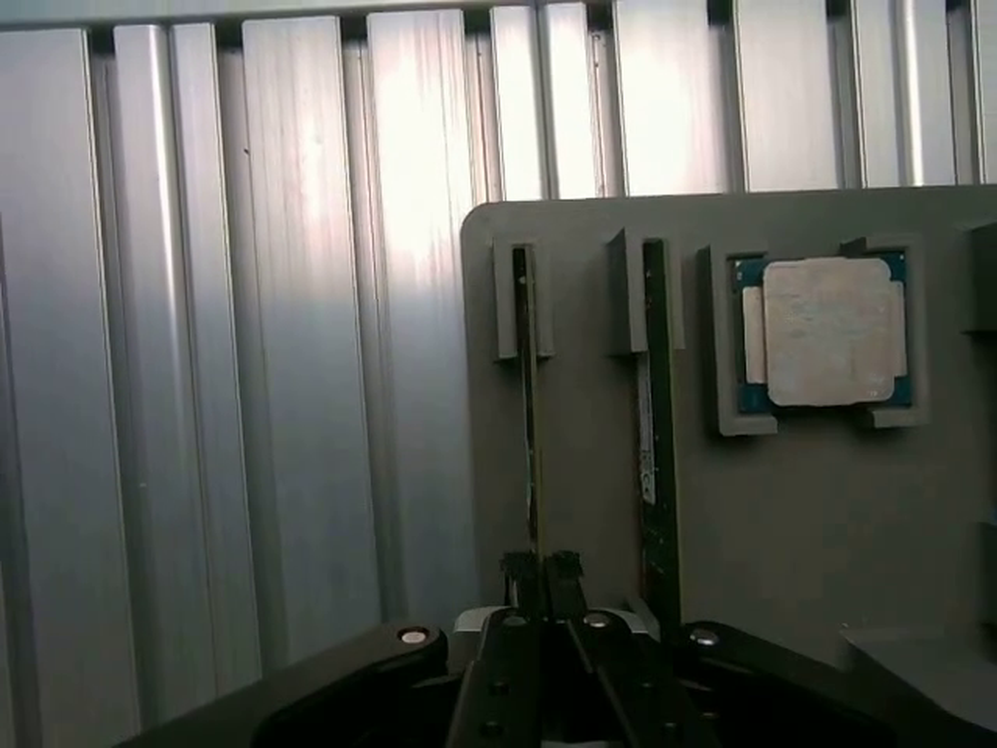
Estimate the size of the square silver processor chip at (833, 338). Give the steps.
Physical span: about 4.3 cm
Edges: (830, 257), (837, 404)
Span in pixels = sqrt((837 - 830)^2 + (404 - 257)^2) = 147 px
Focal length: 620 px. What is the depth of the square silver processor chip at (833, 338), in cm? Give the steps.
Depth = focal length * physical span / span in pixels = 620 * 4.3 / 147 = 18.1 cm
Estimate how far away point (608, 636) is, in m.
0.101
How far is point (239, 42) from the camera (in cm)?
19.8
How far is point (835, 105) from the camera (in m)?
0.199
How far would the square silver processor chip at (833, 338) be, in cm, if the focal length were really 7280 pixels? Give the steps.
Depth = focal length * physical span / span in pixels = 7280 * 4.3 / 147 = 213.0 cm
